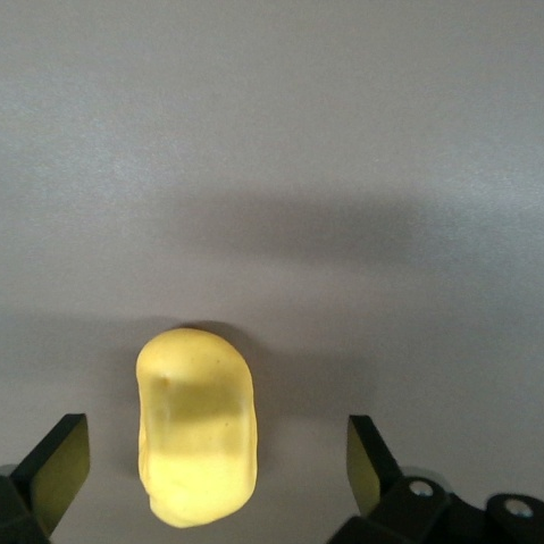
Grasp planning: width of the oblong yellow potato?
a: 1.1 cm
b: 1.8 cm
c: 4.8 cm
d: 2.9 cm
c
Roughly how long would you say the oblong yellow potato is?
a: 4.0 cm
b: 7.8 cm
b
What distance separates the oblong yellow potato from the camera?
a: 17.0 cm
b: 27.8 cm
a
